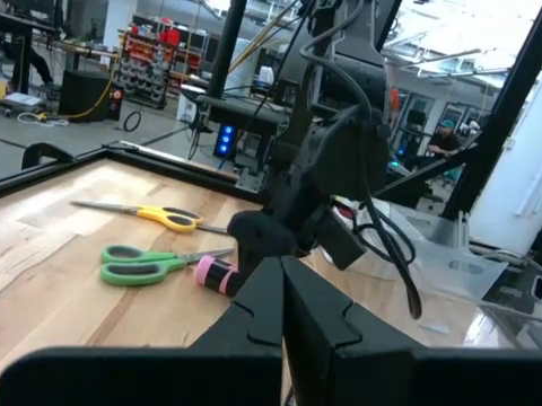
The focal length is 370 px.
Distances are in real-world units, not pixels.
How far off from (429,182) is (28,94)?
161.74 inches

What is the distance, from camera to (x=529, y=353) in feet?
0.12

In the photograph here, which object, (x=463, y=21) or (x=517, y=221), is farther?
(x=463, y=21)

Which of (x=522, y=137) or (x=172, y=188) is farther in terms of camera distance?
(x=522, y=137)

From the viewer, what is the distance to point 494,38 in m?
3.98

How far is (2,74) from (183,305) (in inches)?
169.24

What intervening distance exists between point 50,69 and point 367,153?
4607 mm

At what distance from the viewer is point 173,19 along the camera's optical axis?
4306 millimetres

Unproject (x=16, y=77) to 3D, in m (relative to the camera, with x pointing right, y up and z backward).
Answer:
(-2.557, 1.265, -3.503)

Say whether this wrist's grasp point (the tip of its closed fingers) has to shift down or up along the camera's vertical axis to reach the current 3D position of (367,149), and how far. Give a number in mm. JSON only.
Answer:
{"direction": "up", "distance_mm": 63}

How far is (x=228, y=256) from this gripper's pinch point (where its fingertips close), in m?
0.40

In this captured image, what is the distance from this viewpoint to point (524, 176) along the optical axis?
144.10 inches

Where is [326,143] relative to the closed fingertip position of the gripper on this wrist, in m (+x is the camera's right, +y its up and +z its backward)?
(0.040, 0.067, -0.181)

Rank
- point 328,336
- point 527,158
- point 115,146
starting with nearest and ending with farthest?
1. point 328,336
2. point 115,146
3. point 527,158

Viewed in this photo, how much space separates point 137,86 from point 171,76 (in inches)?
17.26

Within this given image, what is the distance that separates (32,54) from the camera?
359.3 centimetres

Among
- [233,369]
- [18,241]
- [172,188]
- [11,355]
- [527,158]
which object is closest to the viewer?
[233,369]

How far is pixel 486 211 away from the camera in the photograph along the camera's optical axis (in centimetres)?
383.8

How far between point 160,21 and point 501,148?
4528mm

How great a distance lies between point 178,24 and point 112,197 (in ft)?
14.40

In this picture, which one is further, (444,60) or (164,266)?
(444,60)

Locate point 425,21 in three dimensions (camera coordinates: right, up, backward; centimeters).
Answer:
(171.7, 203.0, -421.1)

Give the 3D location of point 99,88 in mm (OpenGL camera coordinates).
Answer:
(-1907, 1276, -3960)

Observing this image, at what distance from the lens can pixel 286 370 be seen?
326 millimetres

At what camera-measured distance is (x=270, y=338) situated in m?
0.06

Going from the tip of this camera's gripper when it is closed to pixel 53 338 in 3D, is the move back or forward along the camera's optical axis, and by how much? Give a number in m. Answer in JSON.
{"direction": "forward", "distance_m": 0.173}

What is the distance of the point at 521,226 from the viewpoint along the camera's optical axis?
3704 mm
